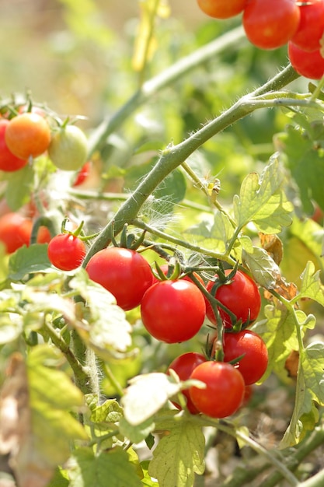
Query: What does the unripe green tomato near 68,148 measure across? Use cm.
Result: 2.5 centimeters
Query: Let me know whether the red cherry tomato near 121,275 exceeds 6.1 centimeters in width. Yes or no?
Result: No
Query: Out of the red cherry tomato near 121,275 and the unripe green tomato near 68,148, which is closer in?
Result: The red cherry tomato
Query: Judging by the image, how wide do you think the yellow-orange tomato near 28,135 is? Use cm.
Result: 2.6 centimeters
